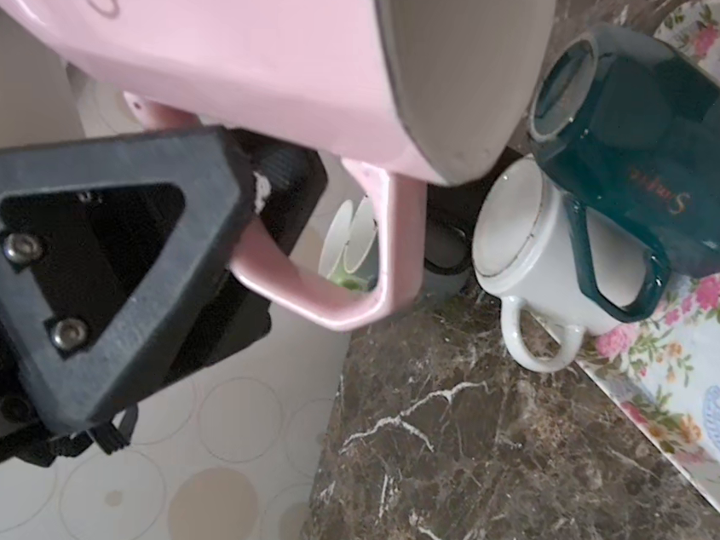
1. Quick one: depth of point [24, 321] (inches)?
6.4 in
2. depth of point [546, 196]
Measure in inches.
11.5 in
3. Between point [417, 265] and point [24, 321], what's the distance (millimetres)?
101 mm
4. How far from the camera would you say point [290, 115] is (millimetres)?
107 mm
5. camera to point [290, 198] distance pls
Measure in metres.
0.151 m
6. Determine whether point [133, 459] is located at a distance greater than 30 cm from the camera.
yes
